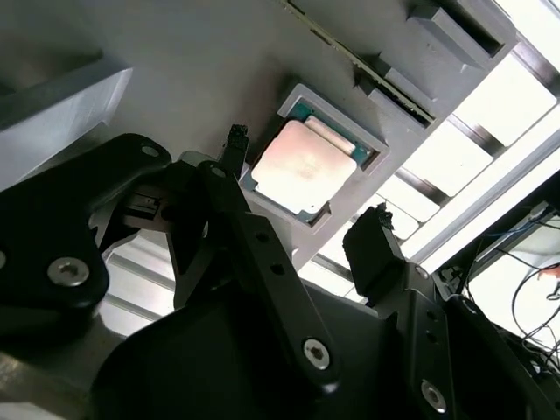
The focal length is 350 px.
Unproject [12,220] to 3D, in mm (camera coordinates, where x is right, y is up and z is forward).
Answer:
(-50, -2, 65)

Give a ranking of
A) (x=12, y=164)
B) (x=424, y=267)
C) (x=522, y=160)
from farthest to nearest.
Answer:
(x=424, y=267) → (x=522, y=160) → (x=12, y=164)

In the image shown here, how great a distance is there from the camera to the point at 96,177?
3.33 inches

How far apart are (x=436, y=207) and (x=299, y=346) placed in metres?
0.18

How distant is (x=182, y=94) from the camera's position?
0.17 metres

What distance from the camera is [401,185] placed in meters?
0.20

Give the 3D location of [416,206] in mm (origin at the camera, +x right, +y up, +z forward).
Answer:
(85, 1, 212)

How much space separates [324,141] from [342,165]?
0.02 meters

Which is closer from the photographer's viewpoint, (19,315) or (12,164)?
(19,315)

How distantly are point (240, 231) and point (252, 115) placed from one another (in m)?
0.10

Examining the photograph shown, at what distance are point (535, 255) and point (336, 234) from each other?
1.24 metres

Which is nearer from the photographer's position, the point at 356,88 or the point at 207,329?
the point at 207,329

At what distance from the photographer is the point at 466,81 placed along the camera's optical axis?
0.540 ft

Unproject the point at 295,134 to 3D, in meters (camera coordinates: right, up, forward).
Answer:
(0.008, 0.035, 0.166)

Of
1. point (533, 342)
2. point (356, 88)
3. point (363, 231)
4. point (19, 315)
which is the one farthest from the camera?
point (533, 342)

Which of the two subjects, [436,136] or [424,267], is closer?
[436,136]

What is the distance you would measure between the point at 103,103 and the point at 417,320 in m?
0.16

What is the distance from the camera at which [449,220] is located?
0.714ft

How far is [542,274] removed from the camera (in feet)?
3.91

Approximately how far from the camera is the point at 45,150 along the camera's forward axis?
0.410 ft

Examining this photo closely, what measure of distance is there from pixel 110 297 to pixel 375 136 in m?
0.22

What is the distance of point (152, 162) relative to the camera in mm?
99

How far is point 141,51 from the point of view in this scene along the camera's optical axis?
0.528ft
